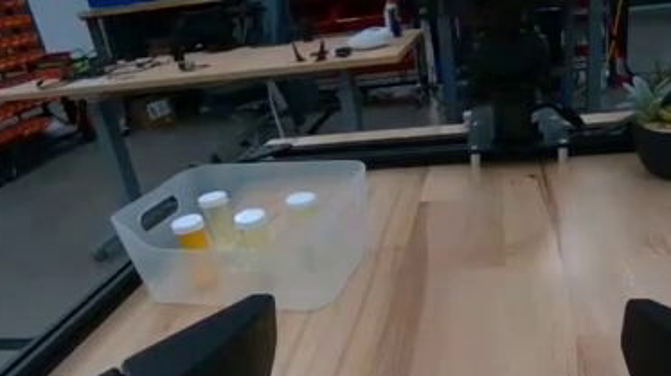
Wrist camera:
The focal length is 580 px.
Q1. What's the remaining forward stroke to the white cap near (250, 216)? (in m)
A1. 0.36 m

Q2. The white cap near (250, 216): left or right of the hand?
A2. left

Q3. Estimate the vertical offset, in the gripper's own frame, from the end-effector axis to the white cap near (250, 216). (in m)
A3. 0.10 m down

